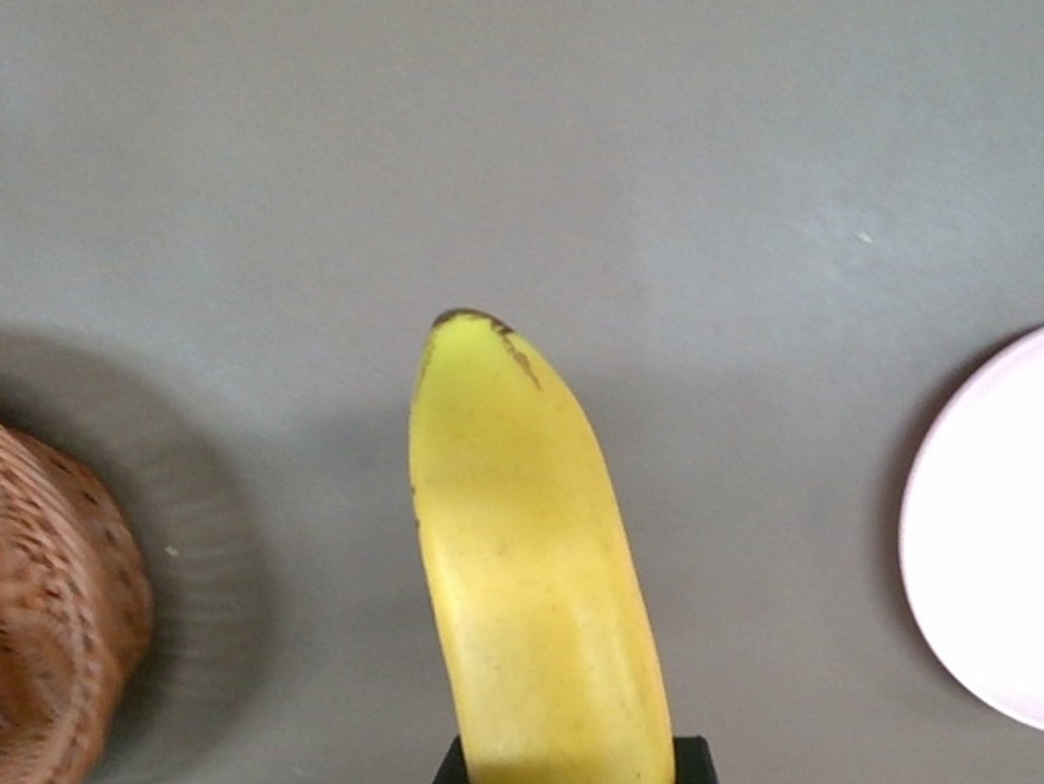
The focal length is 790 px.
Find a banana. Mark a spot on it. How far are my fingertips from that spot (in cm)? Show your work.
Where the fingertips would meet: at (582, 777), depth ≈ 16.4 cm
Banana: at (541, 618), depth ≈ 12.5 cm
Forward = object depth - fingertip depth = 12.5 - 16.4 = -3.9 cm
Right of the fingertips ≈ -0.4 cm
Down from the fingertips ≈ -4.0 cm
Straight-line distance = √(forward² + right² + down²) = √((-3.9)² + (-0.4)² + (-4.0)²) = 5.6 cm
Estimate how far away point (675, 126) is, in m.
0.348
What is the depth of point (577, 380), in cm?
37.2
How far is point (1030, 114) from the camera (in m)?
0.337
